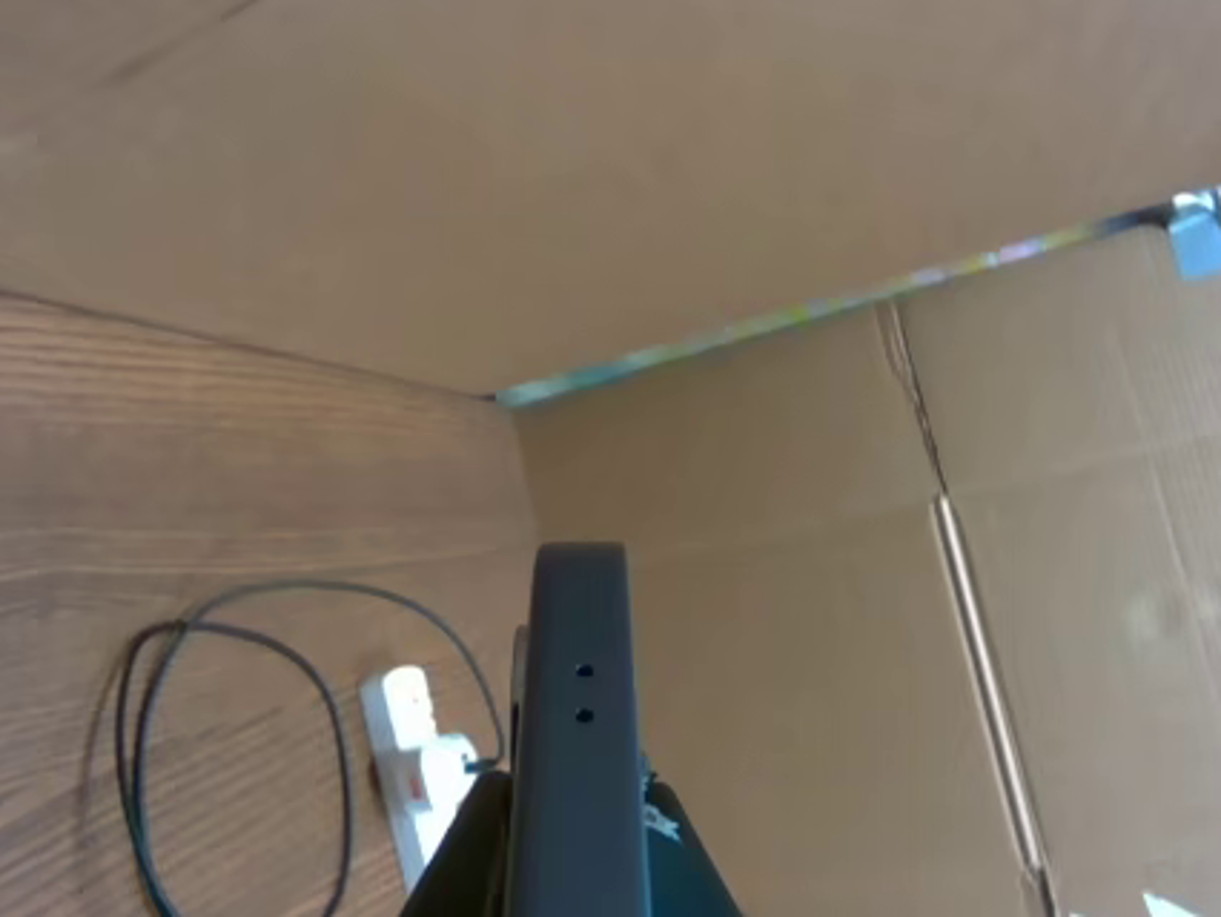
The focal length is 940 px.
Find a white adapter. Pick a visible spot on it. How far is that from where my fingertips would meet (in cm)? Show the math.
Where the fingertips would meet: pixel (580, 824), depth ≈ 9.5 cm
White adapter: pixel (425, 760), depth ≈ 67.5 cm
Forward = object depth - fingertip depth = 67.5 - 9.5 = 58.0 cm
Right of the fingertips ≈ -11.8 cm
Down from the fingertips ≈ 15.9 cm
Straight-line distance = √(forward² + right² + down²) = √(58.0² + (-11.8)² + 15.9²) = 61.3 cm
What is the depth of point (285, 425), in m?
0.703
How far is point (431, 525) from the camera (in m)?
0.870
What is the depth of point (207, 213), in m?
0.477
